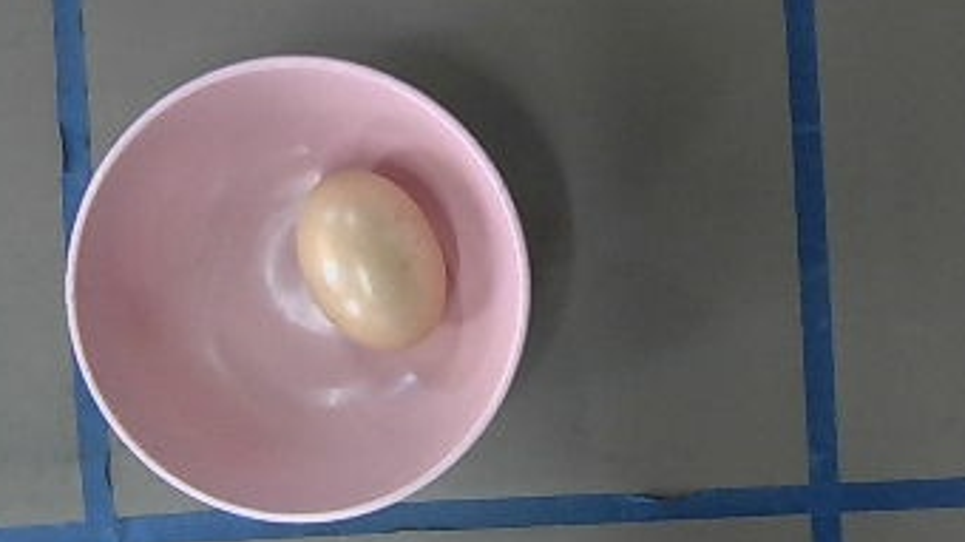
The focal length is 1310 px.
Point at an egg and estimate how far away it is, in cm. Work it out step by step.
Pixel: (373, 262)
Edges: (330, 177), (412, 342)
Apparent size = sqrt((412 - 330)^2 + (342 - 177)^2) = 184 px
Actual size: about 5.7 cm
Distance from the camera = focal length * actual size / apparent size = 1310 * 5.7 / 184 = 40.6 cm
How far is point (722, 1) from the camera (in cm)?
42.9
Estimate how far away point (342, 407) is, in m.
0.426
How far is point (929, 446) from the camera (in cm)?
43.0
